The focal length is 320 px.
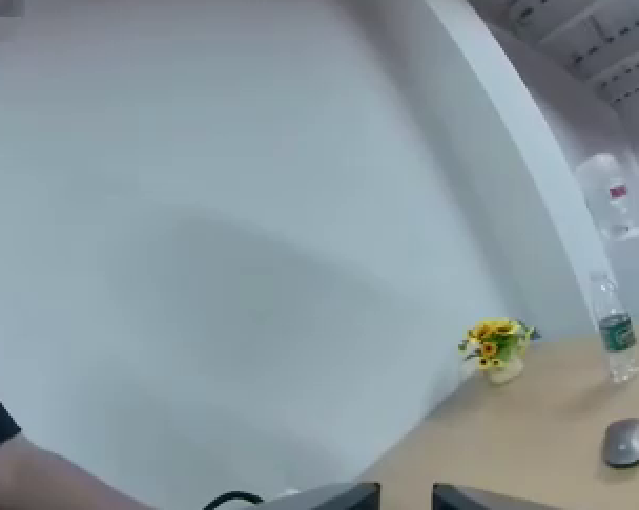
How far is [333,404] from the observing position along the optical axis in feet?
2.321

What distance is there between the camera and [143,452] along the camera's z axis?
54.0 cm

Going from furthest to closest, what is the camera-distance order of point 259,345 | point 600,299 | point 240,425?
point 259,345
point 240,425
point 600,299

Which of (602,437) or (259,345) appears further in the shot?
(259,345)

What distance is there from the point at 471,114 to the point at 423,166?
306mm

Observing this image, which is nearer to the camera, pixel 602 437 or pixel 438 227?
pixel 602 437

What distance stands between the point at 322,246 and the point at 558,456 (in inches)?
28.38

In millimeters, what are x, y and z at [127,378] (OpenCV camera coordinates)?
(-394, 221, 590)

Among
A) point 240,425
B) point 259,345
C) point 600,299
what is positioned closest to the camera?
point 600,299

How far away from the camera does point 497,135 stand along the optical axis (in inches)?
42.71

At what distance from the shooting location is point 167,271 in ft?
2.305

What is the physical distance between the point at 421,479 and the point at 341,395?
0.288 m

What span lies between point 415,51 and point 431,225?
0.829 meters

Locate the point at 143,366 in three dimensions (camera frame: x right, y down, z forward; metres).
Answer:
(-0.363, 0.204, 0.611)

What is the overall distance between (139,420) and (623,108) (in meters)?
5.856

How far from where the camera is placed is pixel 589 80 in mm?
3254

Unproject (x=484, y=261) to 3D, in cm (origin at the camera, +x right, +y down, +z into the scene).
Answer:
(61.4, 0.3, 110.2)

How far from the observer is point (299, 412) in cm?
67.5

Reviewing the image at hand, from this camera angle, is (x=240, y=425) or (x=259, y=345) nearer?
(x=240, y=425)

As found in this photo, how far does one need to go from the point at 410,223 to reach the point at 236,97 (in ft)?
2.124

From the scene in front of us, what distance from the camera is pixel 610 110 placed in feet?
11.530

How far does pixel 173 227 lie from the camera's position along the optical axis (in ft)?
2.443

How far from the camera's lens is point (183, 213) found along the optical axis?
766mm
